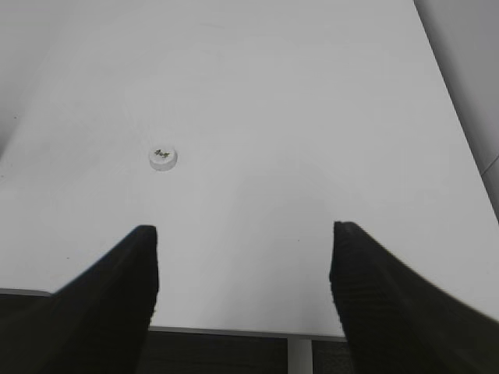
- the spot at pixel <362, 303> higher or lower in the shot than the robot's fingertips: lower
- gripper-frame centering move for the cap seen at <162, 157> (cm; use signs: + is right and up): (-9, -9)
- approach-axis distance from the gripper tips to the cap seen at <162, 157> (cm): 29
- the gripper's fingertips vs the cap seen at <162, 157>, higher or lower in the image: lower
